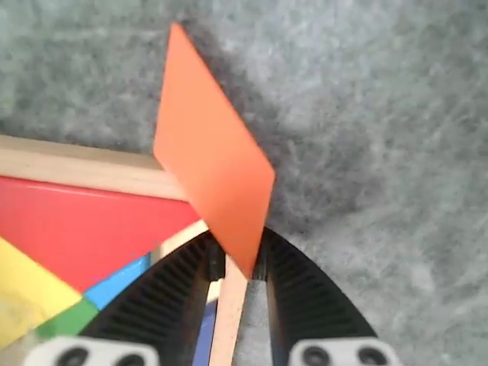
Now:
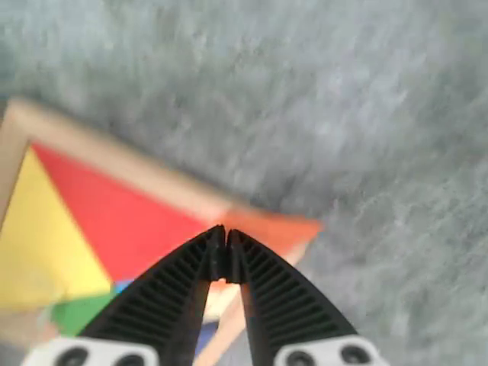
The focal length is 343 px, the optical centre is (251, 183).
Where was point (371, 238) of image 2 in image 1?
[352, 182]
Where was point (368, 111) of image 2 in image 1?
[286, 22]
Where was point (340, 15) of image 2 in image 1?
out of view
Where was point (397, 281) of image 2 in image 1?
[405, 226]
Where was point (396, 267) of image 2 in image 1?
[398, 209]
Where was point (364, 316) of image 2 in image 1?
[380, 275]
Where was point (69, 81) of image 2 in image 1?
out of view
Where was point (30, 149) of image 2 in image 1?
out of view
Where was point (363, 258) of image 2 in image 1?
[351, 208]
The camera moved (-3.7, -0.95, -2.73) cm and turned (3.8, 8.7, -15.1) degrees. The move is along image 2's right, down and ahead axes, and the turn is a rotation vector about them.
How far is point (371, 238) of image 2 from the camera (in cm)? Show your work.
Same point in image 1: (352, 182)
Lens distortion: small
Without the rotation = (352, 182) rotated by (-3.8, -8.7, 15.1) degrees = (292, 223)
Shift in x = 292 - 371 = -79 px
Pixels from centre = 292 - 251 = 41 px
Depth = (focal length * move right - pixels from centre * move ahead) / shift = (343 * (-3.7) - 41 * (-2.73)) / (-79) = (-1269.1 - (-111.93)) / (-79) = -1157.17 / (-79) = 14.6 cm
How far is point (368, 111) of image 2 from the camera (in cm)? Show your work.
Same point in image 1: (286, 22)
Lens distortion: small
Without the rotation = (286, 22) rotated by (-3.8, -8.7, 15.1) degrees = (270, 58)
Shift in x = 270 - 368 = -98 px
Pixels from centre = 270 - 251 = 19 px
Depth = (focal length * move right - pixels from centre * move ahead) / shift = (343 * (-3.7) - 19 * (-2.73)) / (-98) = (-1269.1 - (-51.87)) / (-98) = -1217.23 / (-98) = 12.4 cm
